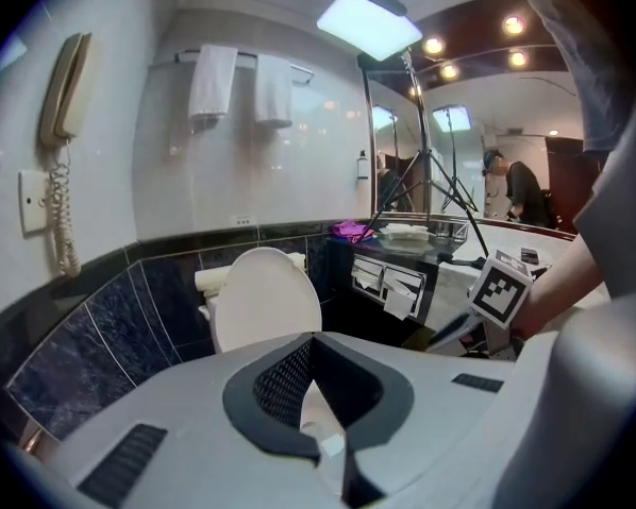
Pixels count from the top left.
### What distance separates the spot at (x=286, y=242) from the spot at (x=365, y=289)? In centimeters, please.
40.2 centimeters

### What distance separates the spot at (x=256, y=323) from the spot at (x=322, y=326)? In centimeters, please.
60.3 centimeters

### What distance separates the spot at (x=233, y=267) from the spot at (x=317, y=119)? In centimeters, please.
77.1 centimeters

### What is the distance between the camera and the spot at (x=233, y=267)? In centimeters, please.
42.3 centimeters

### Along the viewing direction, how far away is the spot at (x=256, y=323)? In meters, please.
0.460 meters

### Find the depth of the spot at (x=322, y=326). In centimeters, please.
96.7 centimeters

